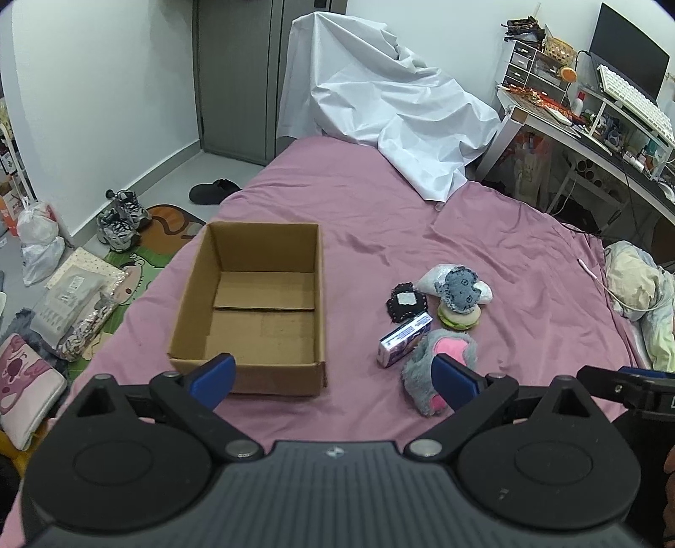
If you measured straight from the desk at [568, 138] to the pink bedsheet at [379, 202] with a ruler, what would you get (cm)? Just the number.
51.2
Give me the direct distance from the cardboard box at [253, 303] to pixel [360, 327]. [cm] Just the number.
14.7
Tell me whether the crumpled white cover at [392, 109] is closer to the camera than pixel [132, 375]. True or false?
False
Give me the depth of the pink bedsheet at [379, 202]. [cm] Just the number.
59.1
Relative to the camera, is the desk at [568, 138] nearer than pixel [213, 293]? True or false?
False
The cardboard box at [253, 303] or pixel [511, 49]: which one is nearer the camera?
cardboard box at [253, 303]
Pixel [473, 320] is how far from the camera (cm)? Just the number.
40.1
